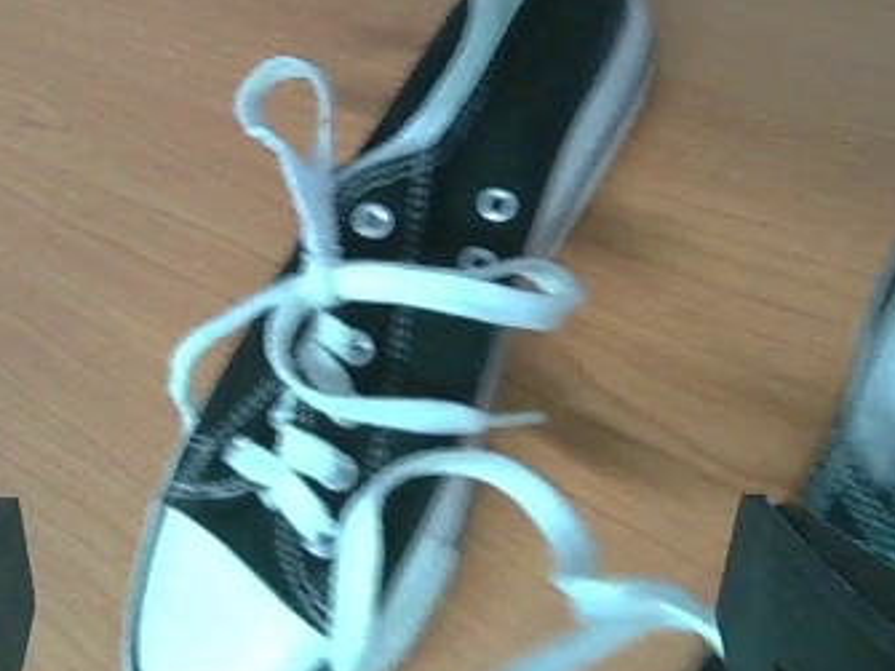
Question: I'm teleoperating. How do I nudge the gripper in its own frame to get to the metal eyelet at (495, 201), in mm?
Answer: 32 right / 57 down / 186 forward

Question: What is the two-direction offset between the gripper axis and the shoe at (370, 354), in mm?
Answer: 2 left / 92 down

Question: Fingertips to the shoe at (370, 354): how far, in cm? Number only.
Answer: 18.8

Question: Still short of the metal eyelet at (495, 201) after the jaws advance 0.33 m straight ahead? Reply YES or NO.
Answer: NO

